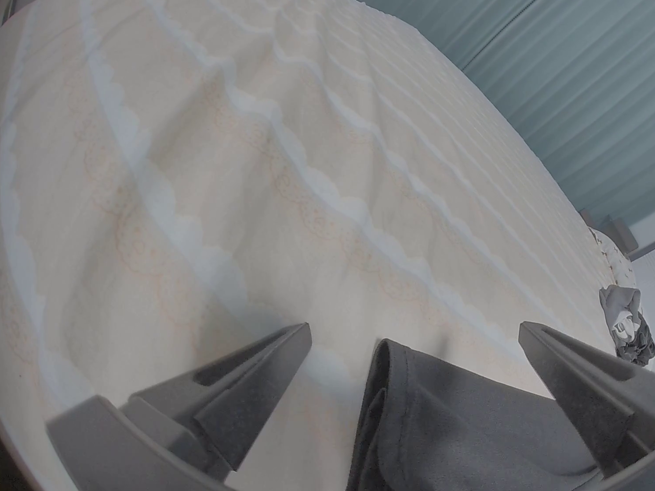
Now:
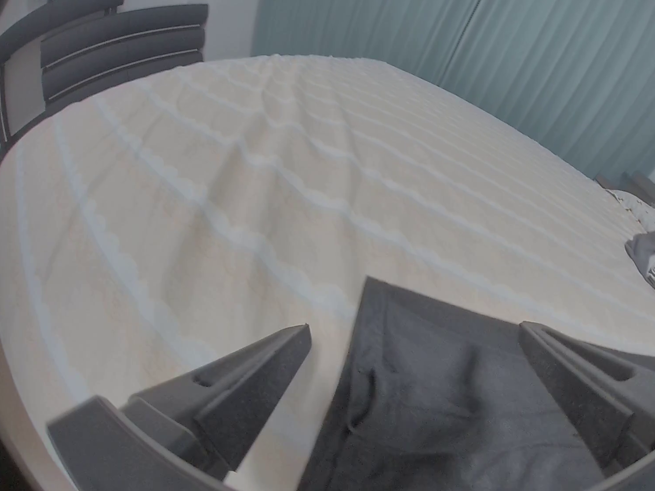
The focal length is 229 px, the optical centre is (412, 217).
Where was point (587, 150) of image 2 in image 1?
[581, 183]
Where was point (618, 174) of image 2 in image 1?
[602, 215]
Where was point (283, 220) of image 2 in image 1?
[265, 220]
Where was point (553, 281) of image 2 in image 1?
hidden
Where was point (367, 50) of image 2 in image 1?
[400, 11]
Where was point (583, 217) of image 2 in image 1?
[573, 257]
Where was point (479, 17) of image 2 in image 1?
[526, 19]
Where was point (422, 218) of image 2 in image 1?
[448, 241]
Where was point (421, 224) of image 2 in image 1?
[447, 250]
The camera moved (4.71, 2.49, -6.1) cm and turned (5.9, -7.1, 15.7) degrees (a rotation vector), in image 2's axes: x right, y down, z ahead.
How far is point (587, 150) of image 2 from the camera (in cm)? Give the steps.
Same point in image 1: (581, 183)
Lens distortion: too large to triangulate
Depth by eye ≈ 131.4 cm
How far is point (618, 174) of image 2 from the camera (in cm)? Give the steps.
Same point in image 1: (602, 215)
Lens distortion: too large to triangulate
Depth by eye ≈ 132.6 cm
